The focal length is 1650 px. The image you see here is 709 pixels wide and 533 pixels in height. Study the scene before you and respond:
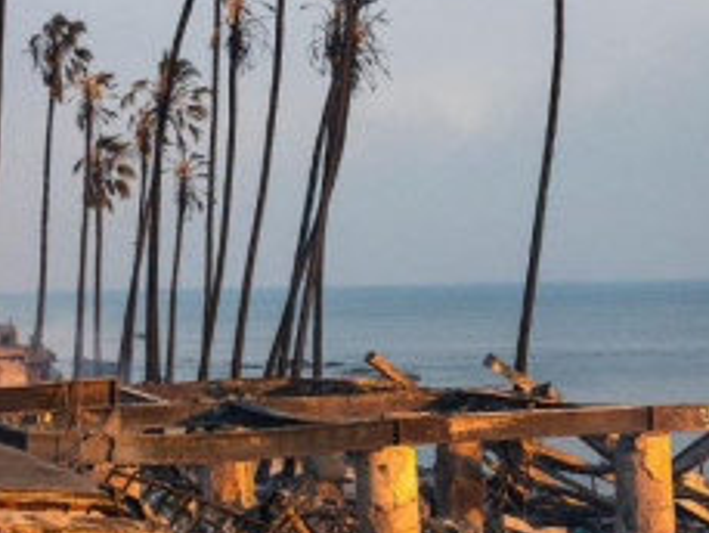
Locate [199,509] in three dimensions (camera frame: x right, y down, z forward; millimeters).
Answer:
(-1720, 2702, 18236)

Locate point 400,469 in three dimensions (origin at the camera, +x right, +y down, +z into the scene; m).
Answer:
(0.52, 2.28, 18.45)

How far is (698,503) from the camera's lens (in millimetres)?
23551

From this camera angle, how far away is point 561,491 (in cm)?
2445

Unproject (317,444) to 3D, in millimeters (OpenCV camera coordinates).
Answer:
(-397, 1906, 17589)

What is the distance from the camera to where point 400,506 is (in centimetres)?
1848

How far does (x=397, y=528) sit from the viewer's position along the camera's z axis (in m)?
18.5

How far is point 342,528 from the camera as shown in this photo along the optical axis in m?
21.8

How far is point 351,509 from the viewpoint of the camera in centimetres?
2287

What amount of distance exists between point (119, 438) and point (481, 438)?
4840 millimetres

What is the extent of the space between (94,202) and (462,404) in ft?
163

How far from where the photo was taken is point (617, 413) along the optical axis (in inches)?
782

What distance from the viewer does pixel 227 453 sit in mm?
17108

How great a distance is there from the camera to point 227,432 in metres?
17.2
